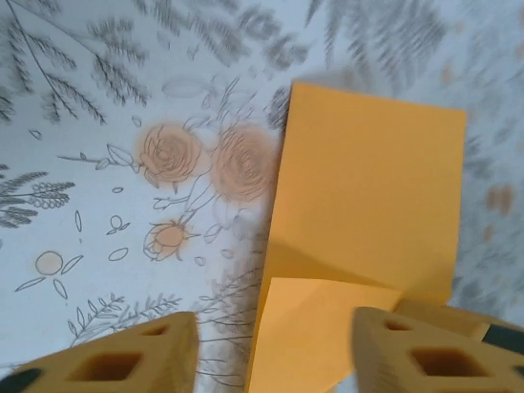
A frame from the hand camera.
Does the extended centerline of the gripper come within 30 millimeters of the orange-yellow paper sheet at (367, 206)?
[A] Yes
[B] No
B
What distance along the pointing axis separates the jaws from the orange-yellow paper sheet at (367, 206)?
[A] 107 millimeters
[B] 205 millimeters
A
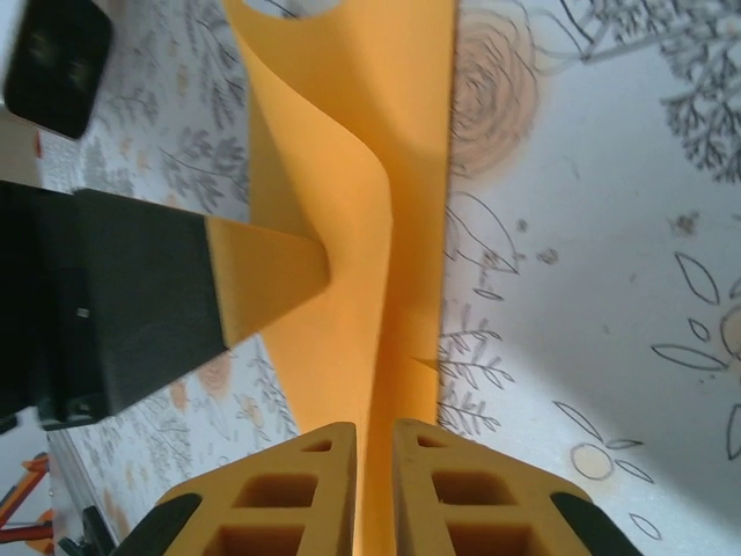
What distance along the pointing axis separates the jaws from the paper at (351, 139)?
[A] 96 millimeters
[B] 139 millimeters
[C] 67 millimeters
C
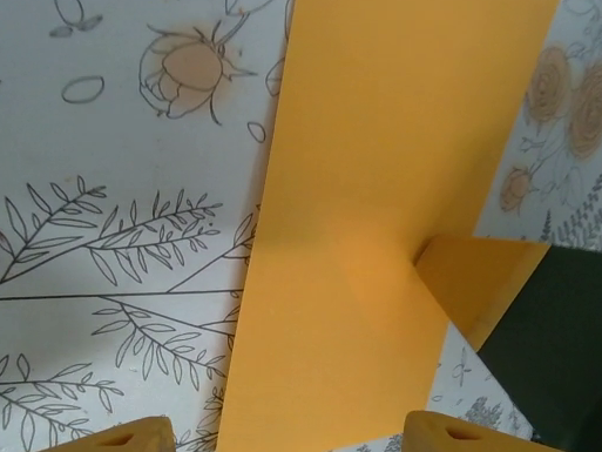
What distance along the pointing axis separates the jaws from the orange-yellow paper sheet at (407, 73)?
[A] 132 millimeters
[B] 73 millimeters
B
